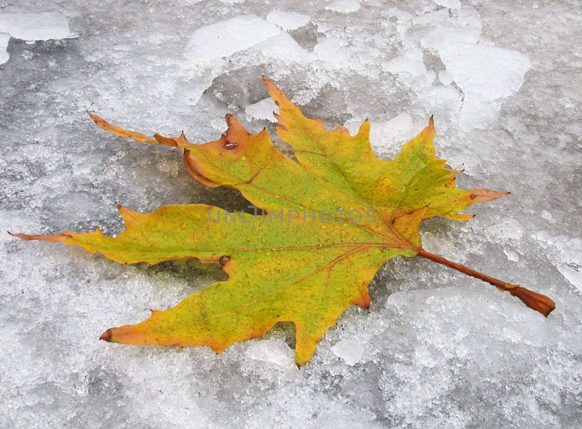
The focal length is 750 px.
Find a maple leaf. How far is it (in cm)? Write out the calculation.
Position in the image: (286, 232)
Endpoints: (22, 236), (498, 191)
Size in pixels = √((498 − 22)² + (236 − 191)²) = 478 px
Actual size ≈ 18.1 cm
Distance from the camera = focal length × actual size ÷ size in pixels = 750 × 18.1 ÷ 478 = 28.4 cm
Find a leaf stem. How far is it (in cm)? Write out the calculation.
Position in the image: (502, 286)
Endpoints: (419, 250), (554, 308)
Size in pixels = √((554 − 419)² + (308 − 250)²) = 147 px
Actual size ≈ 5.5 cm
Distance from the camera = focal length × actual size ÷ size in pixels = 750 × 5.5 ÷ 147 = 28.1 cm
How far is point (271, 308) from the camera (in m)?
0.271
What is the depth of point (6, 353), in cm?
27.7
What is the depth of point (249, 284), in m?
0.272
